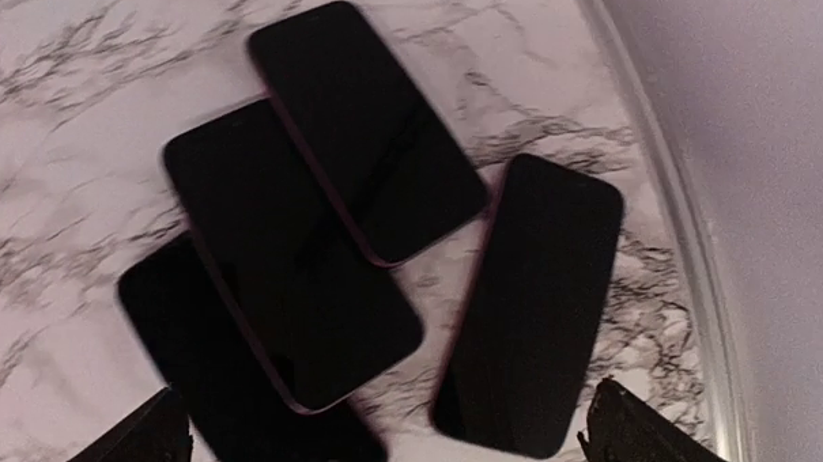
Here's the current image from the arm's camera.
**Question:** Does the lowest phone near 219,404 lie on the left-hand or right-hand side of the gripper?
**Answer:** Looks like left.

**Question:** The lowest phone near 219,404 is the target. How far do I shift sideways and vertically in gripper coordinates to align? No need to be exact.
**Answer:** Go 0.08 meters left and 0.09 meters down.

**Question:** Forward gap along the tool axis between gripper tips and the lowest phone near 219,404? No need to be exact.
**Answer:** 0.06 meters along the approach axis.

